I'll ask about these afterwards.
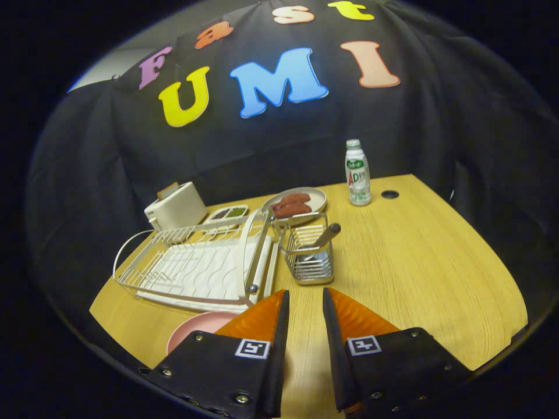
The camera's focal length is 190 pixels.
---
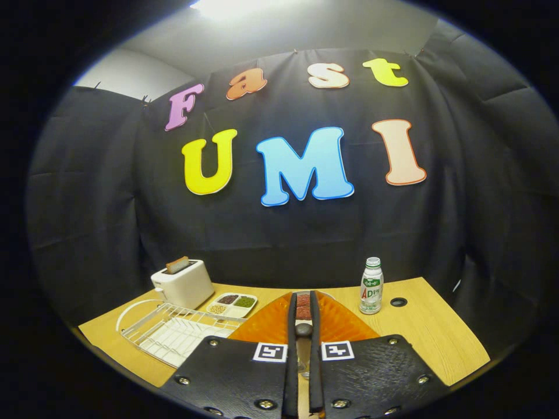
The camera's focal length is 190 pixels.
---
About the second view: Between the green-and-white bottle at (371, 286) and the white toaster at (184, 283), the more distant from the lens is the white toaster.
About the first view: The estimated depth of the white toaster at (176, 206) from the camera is 573 mm.
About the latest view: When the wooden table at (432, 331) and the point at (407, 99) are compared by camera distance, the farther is the point at (407, 99).
